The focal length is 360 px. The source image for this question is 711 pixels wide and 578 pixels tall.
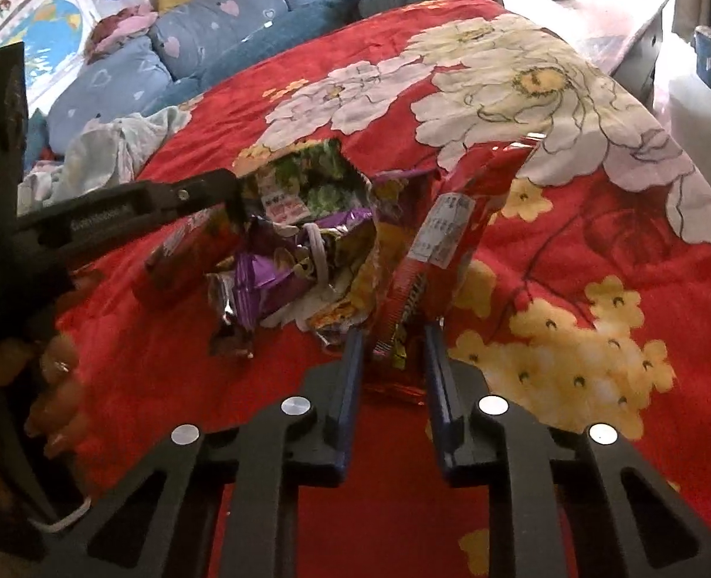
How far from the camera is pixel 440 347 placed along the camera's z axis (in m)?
0.10

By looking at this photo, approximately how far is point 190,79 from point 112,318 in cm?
200.0

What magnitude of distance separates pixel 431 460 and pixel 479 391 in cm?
3.5

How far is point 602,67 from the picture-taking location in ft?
1.41

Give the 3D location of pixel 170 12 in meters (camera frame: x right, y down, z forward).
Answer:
(-1.355, -1.836, 1.710)

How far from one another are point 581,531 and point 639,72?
1.06m

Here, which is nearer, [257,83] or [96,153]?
[96,153]

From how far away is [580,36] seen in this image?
1.685 ft

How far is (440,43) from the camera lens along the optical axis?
29.1 cm

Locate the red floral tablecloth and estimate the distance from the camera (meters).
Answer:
(595, 243), 0.122 meters

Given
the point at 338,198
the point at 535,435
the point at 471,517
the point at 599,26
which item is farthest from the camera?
the point at 599,26

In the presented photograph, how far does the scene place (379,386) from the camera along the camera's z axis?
0.12 m

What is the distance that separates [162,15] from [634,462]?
9.570ft

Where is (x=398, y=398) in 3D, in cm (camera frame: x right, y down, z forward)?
(1.4, 3.8, 12.2)

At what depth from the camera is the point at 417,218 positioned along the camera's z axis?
0.449 feet

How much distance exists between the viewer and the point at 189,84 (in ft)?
5.29

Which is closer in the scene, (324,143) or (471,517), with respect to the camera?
(471,517)

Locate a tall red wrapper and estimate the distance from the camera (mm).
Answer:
[448, 232], 118 mm

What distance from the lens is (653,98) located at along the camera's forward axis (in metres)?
0.88
